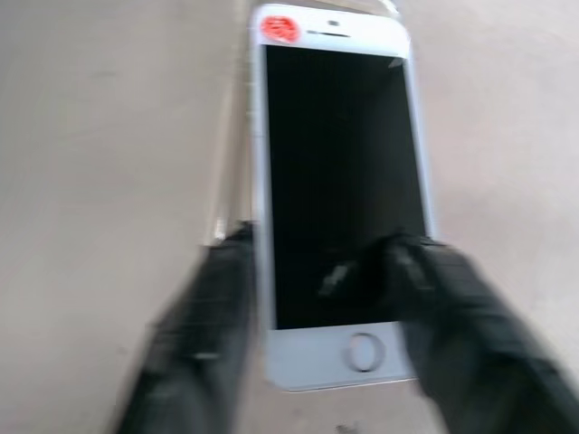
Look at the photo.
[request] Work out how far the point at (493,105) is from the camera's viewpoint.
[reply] It's roughly 142 millimetres from the lens.
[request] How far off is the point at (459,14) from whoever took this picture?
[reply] Around 150 millimetres.
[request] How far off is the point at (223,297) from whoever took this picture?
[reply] The point at (223,297) sits about 66 millimetres away.
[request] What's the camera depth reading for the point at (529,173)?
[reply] Approximately 138 millimetres.
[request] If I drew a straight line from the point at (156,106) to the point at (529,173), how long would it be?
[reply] Best guess: 141 millimetres.
